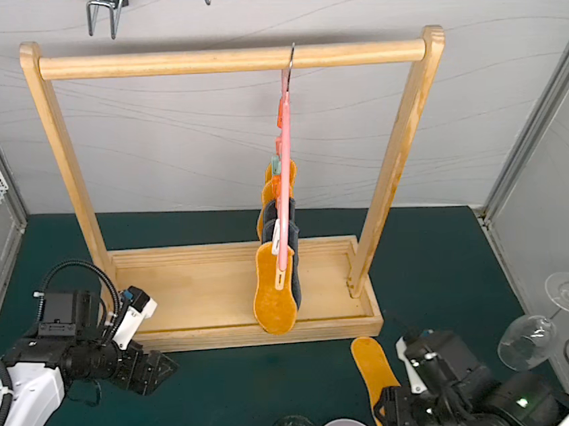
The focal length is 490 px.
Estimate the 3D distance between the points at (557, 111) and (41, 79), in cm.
100.3
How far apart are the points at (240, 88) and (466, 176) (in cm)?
60.8
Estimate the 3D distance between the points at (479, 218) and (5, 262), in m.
1.195
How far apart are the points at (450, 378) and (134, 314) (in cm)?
45.0
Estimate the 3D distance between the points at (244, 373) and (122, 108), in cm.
61.5
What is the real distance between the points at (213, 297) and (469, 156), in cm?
68.3
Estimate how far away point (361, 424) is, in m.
0.836
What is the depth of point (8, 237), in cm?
122.2
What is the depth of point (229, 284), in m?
1.141
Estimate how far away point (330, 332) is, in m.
0.998
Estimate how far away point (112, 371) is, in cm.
72.7
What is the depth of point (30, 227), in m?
1.233
